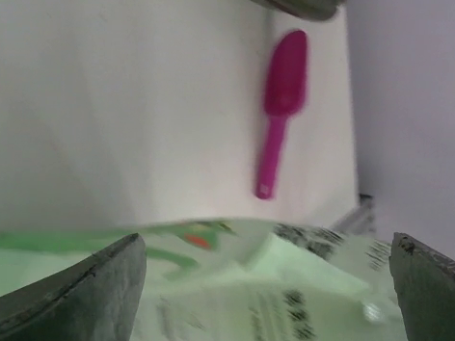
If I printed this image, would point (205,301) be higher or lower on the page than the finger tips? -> Point (205,301) is lower in the image.
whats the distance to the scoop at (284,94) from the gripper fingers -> 42.6 centimetres away.
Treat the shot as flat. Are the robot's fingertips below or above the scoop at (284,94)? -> The robot's fingertips appear below the scoop at (284,94) in the shot.
